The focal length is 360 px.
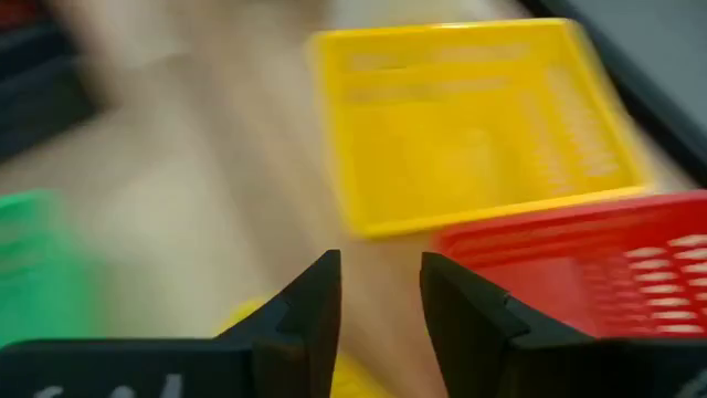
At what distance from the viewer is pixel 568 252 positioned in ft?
0.67

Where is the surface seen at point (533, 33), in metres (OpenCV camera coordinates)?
(0.118, -0.109, 0.231)

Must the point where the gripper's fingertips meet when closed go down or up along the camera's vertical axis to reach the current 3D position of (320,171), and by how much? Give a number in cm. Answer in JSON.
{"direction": "up", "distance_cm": 3.6}

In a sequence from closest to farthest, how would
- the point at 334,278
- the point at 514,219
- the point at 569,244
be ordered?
1. the point at 334,278
2. the point at 514,219
3. the point at 569,244

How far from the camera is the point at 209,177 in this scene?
0.692ft

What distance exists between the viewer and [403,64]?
235mm

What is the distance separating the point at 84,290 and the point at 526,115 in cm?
28.6

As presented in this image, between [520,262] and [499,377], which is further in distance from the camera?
[520,262]

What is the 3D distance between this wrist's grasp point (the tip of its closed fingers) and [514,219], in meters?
0.08

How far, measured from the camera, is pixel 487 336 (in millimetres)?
67

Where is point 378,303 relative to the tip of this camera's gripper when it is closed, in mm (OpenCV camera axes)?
(4, 36, 84)

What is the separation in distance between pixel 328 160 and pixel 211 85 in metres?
0.09

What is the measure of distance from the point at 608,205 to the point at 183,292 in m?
0.21

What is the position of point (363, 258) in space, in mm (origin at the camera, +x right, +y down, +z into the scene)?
(7, 32, 202)

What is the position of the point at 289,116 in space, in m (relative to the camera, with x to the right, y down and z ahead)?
(-0.039, -0.055, 0.232)

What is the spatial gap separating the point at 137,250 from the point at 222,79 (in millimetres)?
121

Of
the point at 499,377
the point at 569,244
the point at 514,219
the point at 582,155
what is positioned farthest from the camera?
the point at 582,155

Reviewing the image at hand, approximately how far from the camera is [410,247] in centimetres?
20.7

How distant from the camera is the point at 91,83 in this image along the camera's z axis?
8.13 inches

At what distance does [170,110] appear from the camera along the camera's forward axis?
22.6 centimetres

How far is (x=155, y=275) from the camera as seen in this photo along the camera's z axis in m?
0.19

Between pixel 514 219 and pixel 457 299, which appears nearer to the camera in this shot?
pixel 457 299

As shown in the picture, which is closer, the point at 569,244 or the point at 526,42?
the point at 569,244

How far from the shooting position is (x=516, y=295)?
19.9 centimetres

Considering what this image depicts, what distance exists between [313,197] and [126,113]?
12.9 centimetres

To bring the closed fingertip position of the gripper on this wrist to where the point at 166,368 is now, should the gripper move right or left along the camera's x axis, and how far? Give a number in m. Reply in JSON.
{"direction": "left", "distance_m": 0.029}

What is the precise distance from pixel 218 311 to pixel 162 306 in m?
0.03
